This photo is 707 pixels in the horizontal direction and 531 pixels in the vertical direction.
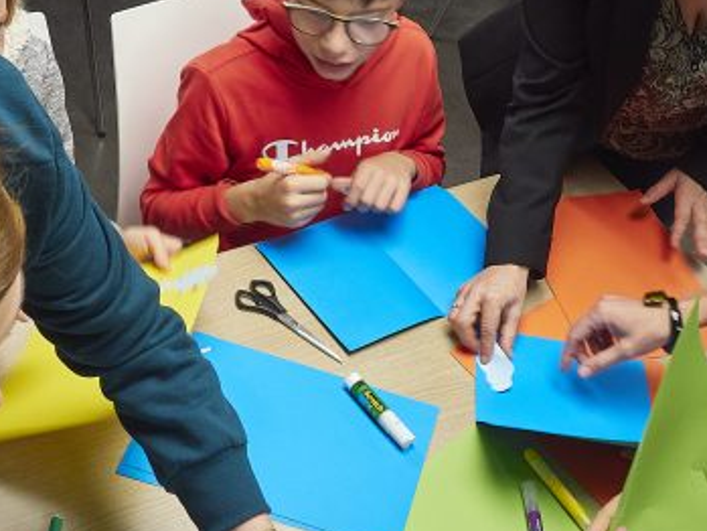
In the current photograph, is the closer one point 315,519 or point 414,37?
point 315,519

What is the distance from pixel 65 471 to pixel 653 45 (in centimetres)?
112

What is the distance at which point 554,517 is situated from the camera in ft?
4.31

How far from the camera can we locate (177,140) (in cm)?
175

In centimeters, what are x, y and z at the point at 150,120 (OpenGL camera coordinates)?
(-32, 23, -181)

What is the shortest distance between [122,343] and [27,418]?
0.76 ft

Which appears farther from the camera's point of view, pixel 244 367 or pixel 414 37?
pixel 414 37

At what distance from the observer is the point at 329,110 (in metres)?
1.83

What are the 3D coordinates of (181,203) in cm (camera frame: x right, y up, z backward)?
(-26, 9, -171)

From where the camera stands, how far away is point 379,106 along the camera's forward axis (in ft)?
6.17

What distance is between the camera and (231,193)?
164 centimetres

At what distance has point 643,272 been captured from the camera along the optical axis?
1650 millimetres

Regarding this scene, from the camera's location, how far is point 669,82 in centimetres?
184

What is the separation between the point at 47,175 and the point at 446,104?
8.06 feet

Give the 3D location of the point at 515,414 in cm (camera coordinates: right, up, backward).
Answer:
(19, -18, -136)

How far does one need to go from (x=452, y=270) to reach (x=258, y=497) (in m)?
0.56

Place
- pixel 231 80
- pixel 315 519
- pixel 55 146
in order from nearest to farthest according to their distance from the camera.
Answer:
1. pixel 55 146
2. pixel 315 519
3. pixel 231 80

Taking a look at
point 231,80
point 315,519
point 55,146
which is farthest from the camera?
point 231,80

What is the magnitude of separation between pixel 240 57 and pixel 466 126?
1656 millimetres

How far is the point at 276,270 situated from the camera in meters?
1.54

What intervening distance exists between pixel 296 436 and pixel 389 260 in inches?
14.2

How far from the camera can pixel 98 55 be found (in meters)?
3.35

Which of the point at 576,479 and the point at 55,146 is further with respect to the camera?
the point at 576,479
